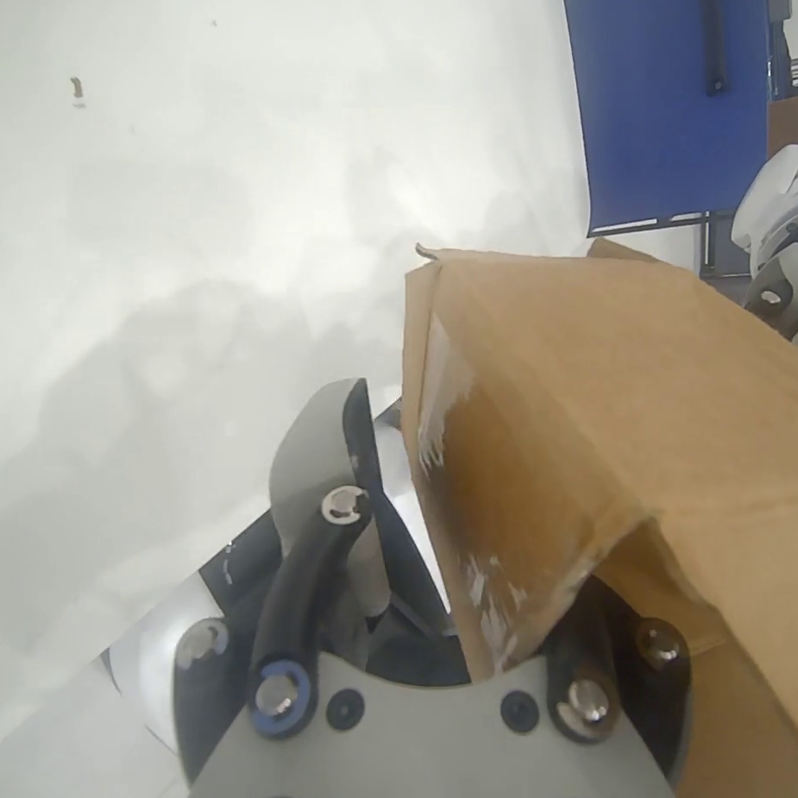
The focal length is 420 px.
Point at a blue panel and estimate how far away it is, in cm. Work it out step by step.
Position in the image: (659, 99)
Edges: (579, 101), (768, 80)
Apparent size = √((768 − 579)² + (101 − 80)²) = 190 px
Real size ≈ 21.1 cm
Distance from the camera = focal length × real size / apparent size = 420 × 21.1 / 190 = 46.6 cm
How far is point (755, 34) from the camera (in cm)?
40.2
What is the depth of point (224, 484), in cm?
22.1
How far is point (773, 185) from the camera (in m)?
0.26
